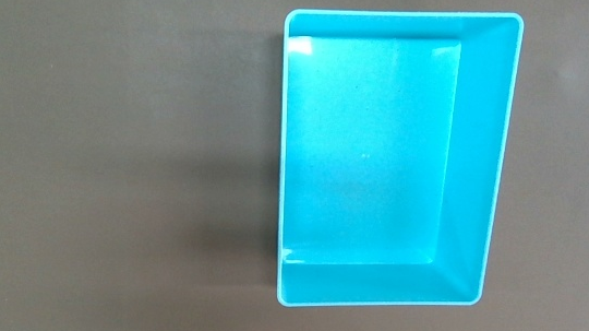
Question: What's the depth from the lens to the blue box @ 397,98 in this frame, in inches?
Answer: 20.9in from the camera.

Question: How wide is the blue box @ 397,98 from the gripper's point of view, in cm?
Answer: About 24.9cm across.

